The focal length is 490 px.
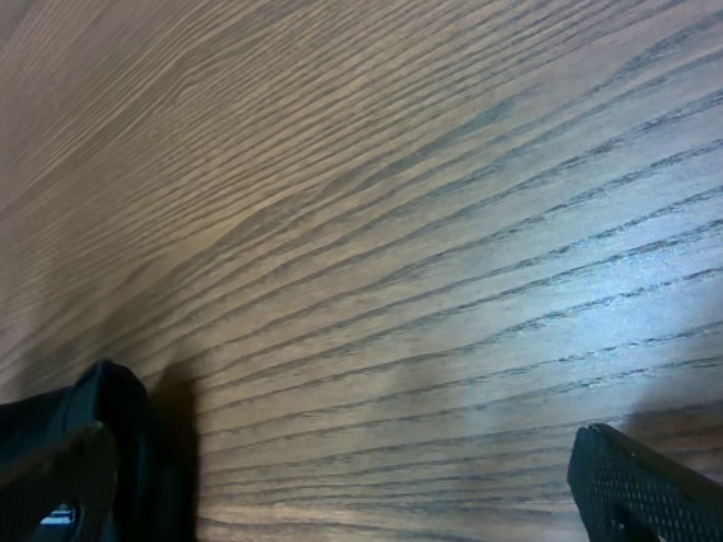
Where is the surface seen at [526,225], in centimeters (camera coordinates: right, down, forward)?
(4.9, -1.4, 14.9)

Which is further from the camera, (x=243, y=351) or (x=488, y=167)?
(x=243, y=351)

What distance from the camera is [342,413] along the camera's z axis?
0.177 metres

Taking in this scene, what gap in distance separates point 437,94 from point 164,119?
15.9 cm

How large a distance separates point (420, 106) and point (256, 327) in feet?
0.358

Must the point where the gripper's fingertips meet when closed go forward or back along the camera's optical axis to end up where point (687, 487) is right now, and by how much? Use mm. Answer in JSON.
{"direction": "back", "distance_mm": 27}

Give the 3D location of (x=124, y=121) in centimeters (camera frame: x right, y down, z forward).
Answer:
(-13.9, -8.8, 27.9)

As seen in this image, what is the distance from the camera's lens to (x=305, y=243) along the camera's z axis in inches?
7.67

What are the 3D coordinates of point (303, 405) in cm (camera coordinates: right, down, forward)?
(-2.2, 5.2, 18.7)

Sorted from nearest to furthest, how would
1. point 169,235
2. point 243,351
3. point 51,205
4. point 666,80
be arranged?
point 666,80 < point 243,351 < point 169,235 < point 51,205

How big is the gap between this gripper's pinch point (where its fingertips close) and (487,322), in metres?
0.073

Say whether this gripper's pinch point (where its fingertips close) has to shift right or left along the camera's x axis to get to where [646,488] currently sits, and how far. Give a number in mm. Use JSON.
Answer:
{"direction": "right", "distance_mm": 46}

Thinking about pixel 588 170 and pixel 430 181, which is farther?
pixel 430 181

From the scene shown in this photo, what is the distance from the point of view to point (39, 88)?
0.349 metres

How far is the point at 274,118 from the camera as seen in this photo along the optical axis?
0.211m

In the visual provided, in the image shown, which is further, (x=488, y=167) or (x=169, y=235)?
(x=169, y=235)

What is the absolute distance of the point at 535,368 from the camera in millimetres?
143

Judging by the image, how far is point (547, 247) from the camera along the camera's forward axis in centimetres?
14.5

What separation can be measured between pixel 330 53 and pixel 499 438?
0.515ft

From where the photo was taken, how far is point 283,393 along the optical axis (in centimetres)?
19.3

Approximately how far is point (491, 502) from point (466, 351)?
44mm

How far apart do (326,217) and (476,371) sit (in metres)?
0.081

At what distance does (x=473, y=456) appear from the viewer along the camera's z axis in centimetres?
15.0

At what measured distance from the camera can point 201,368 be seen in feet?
0.723

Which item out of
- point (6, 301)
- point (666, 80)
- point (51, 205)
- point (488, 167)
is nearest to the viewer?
point (666, 80)

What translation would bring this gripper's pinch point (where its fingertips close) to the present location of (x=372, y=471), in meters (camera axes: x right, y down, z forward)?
(0.007, 0.035, 0.073)

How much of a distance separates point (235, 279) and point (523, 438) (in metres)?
0.132
